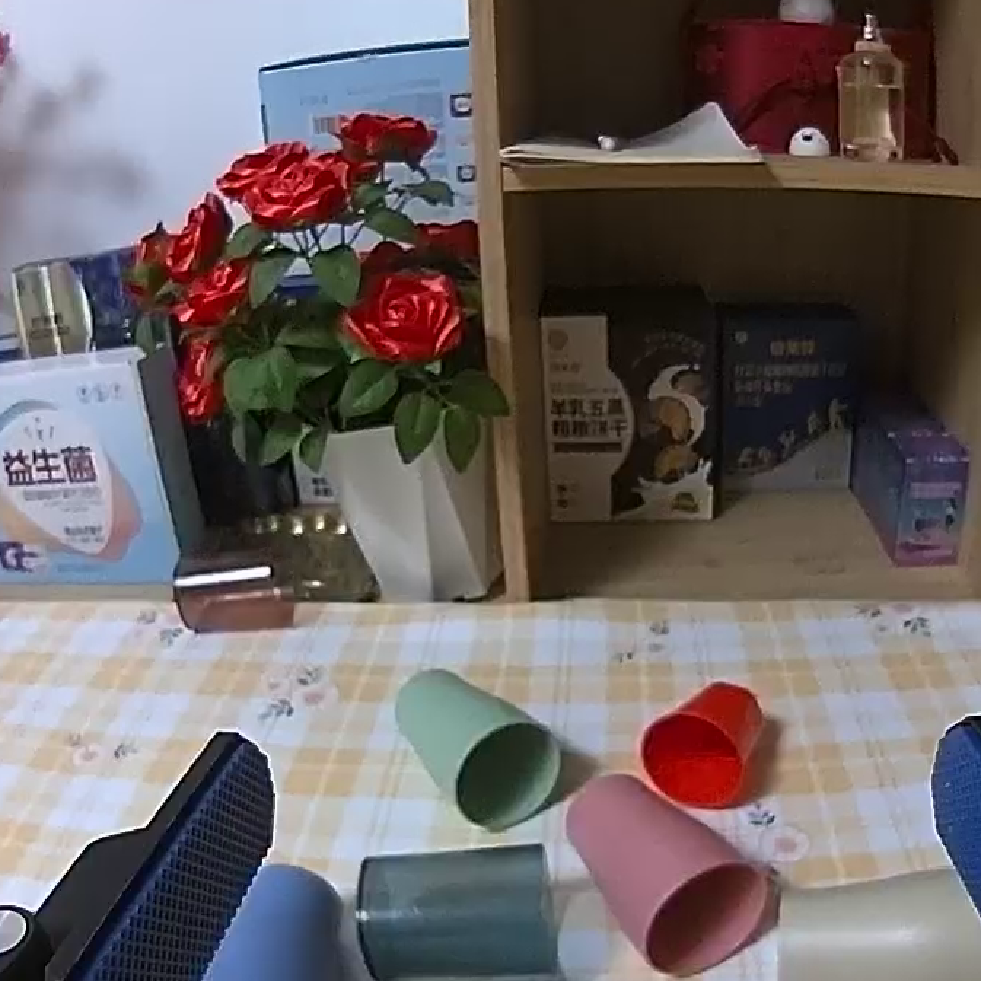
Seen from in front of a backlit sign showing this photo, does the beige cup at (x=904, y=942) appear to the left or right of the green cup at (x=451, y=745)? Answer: right
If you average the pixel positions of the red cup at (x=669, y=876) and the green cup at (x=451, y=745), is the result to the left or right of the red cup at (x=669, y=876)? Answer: left
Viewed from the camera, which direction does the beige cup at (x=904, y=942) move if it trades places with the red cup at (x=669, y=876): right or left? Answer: left
